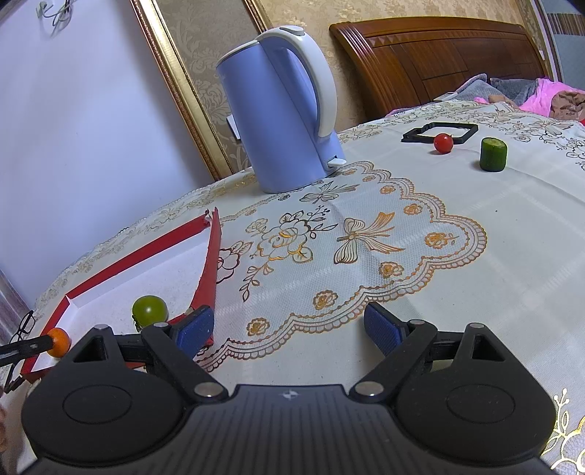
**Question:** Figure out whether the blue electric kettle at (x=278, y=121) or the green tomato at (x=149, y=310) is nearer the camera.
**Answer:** The green tomato

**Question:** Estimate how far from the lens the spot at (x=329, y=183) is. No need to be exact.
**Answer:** 36 cm

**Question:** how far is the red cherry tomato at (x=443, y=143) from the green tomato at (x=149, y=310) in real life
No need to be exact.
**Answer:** 38 cm

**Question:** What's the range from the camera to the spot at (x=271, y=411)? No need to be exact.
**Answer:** 5 cm

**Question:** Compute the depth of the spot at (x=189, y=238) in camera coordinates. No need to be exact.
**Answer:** 34 cm

